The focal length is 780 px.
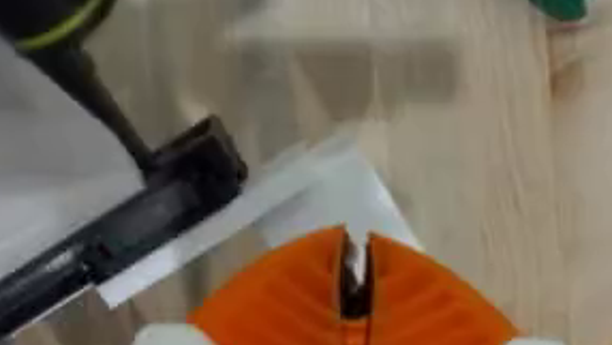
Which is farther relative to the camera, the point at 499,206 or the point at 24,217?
the point at 499,206

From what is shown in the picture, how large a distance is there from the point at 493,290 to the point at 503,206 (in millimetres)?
48

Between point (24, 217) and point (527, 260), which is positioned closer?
point (24, 217)

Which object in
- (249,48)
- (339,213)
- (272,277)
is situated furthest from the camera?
(249,48)

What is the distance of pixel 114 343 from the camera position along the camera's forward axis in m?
0.419

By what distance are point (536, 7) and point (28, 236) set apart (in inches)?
11.80

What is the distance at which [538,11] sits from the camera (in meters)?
0.410

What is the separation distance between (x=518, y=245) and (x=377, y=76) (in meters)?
0.122

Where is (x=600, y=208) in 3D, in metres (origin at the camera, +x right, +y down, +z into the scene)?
(0.163, 0.020, 0.427)

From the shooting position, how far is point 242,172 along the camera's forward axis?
0.767 feet

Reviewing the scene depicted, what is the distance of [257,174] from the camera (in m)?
0.233

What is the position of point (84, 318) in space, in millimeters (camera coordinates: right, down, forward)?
(-117, 78, 416)

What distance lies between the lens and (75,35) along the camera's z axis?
0.131 m

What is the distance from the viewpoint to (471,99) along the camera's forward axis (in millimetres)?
414

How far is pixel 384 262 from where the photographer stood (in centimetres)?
18.0

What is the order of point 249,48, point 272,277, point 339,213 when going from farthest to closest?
point 249,48, point 339,213, point 272,277

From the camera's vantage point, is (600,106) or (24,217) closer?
(24,217)

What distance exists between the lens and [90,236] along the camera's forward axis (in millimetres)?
217

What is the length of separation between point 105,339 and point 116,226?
0.222 meters

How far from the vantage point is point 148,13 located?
39.7 cm

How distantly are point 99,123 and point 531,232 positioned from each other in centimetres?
28.8

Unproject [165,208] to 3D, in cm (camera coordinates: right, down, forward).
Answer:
(-3.9, 1.0, 21.8)
